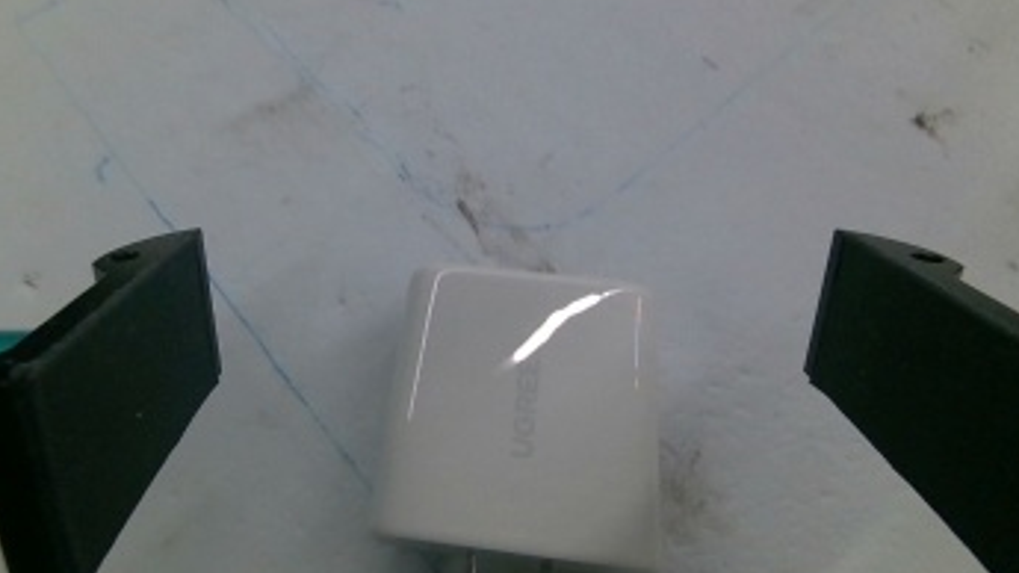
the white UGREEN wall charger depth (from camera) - 10.6 cm
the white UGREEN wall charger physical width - 4.5 cm
